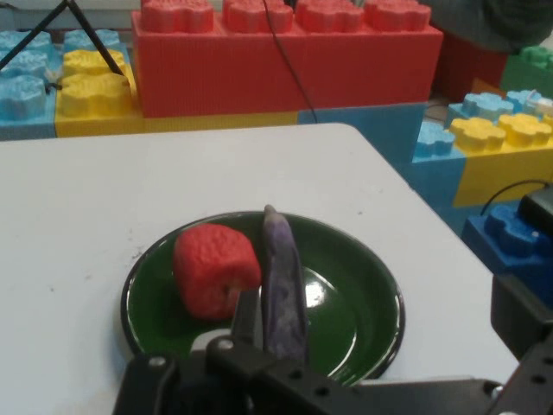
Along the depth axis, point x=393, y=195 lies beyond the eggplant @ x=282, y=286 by 203 millimetres.
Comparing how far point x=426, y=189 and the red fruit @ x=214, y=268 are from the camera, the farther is point x=426, y=189.
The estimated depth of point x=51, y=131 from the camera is 929 millimetres.
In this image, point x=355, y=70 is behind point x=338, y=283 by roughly 581 millimetres.
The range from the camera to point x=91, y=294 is 444 millimetres.
